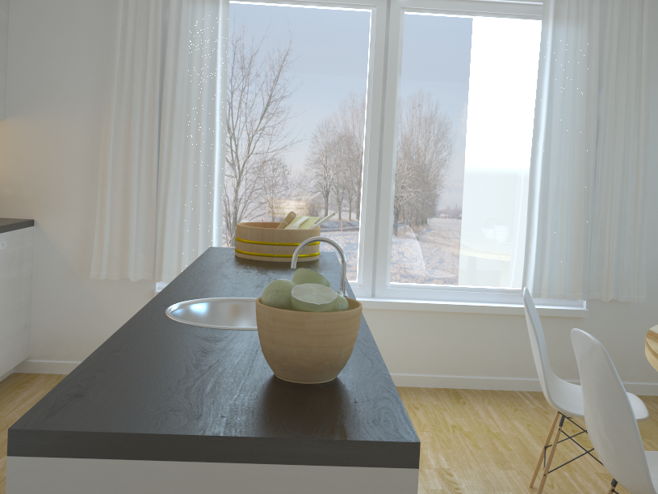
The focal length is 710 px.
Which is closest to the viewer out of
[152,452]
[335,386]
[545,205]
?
[152,452]

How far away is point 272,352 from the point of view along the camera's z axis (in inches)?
52.4

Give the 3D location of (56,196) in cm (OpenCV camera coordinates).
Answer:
(-168, -31, 439)

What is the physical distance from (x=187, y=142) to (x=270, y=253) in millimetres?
1556

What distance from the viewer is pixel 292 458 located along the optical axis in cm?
108

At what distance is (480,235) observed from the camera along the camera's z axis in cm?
463

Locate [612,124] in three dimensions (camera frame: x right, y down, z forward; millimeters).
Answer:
(1771, -766, 4413)

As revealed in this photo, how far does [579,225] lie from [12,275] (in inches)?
134

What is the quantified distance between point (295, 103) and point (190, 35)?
0.76 meters

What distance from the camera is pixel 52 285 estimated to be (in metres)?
4.45

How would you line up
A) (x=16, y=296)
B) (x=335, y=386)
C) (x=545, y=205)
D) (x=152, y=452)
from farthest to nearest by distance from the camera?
(x=545, y=205)
(x=16, y=296)
(x=335, y=386)
(x=152, y=452)

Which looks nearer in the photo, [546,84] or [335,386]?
[335,386]

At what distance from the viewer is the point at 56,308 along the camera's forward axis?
4.46 meters

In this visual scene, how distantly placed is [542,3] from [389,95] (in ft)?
3.68

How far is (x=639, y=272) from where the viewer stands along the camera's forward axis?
4521mm

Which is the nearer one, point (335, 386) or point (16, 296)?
point (335, 386)

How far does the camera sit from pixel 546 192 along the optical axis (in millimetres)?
4474

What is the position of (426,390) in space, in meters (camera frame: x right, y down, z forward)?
(0.61, 0.89, 4.56)

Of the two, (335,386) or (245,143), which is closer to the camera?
(335,386)

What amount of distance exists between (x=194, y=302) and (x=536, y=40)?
3338mm

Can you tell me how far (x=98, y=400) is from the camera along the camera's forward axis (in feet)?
3.92

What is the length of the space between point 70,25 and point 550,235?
3.22 meters

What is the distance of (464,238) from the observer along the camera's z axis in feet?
15.2
